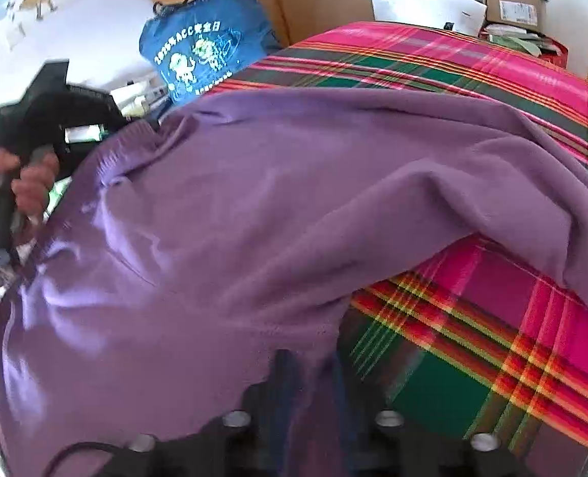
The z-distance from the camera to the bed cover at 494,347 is 4.3 inches.
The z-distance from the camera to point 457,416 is 3.8 inches.
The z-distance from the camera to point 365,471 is 2.3 inches.
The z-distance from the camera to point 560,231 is 4.0 inches.
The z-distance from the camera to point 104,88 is 47.2 inches.
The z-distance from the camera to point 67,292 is 7.2 inches.
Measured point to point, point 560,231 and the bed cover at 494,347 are 2.4 inches apart.
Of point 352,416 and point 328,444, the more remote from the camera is point 328,444.
